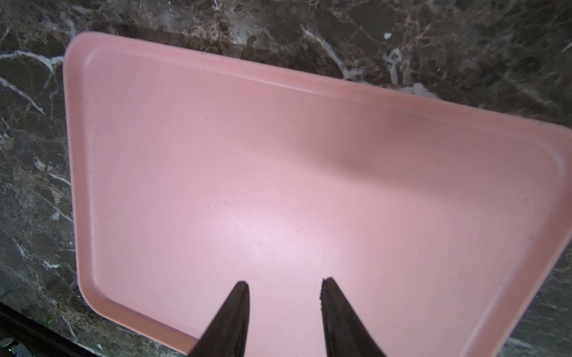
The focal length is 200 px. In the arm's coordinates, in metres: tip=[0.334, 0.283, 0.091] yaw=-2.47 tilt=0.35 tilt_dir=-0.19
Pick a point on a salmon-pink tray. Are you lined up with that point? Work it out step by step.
Salmon-pink tray: pixel (275, 177)
Where the gripper would land: (304, 224)
Error right in the image ≈ -0.024 m
Error up in the image ≈ 0.036 m
Image right, in the arm's axes = (cos(yaw), sin(yaw)) = (cos(-2.47), sin(-2.47)) = (-0.783, -0.622)
Image up, in the arm's axes = (-sin(yaw), cos(yaw)) = (0.622, -0.783)
Move = error right × image right + error up × image up = -0.024 × (-0.783, -0.622) + 0.036 × (0.622, -0.783) = (0.041, -0.013) m
Goal = tip + move = (0.334, 0.283) + (0.041, -0.013) = (0.375, 0.270) m
Length of the move = √(0.041² + (-0.013)²) = 0.043 m
Lined up (within 0.02 m)? 0.043 ≥ 0.02, so no
